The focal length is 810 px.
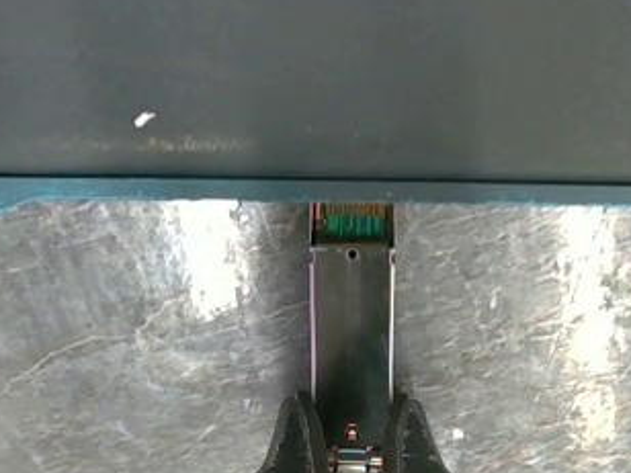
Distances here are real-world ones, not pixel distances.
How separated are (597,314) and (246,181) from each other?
78mm

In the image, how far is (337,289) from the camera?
13.6cm

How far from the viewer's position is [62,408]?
153mm

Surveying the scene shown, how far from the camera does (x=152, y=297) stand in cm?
14.5

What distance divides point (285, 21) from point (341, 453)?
0.206ft

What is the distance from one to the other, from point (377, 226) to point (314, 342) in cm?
2.3

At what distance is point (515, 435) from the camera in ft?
0.489

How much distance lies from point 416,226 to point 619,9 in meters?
0.059

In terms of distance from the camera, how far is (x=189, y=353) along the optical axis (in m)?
0.148

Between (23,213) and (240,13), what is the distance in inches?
2.80

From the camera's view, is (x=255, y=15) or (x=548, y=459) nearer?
(x=255, y=15)

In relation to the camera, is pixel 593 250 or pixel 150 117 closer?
pixel 150 117

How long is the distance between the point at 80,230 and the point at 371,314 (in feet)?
0.171

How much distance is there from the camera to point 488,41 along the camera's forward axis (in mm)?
88

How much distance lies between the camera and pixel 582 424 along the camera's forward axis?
0.148 m

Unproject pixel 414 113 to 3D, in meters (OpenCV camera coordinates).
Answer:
(0.011, -0.013, 0.090)

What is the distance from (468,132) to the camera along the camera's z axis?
9.0 centimetres

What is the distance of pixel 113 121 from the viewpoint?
93mm

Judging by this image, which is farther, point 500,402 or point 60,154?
point 500,402

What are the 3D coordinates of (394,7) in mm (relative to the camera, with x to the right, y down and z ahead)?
(8, -24, 87)

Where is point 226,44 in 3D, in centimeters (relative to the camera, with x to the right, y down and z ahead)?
(-0.9, -2.0, 8.9)
